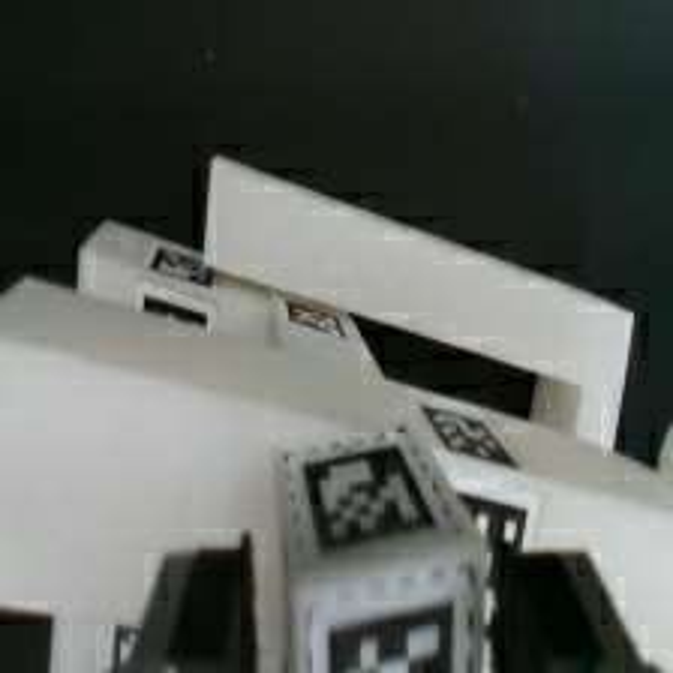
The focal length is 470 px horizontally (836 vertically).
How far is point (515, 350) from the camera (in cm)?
18.5
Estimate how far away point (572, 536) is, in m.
0.116
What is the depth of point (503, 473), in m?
0.112
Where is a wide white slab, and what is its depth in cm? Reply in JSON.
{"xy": [259, 226], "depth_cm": 16.1}
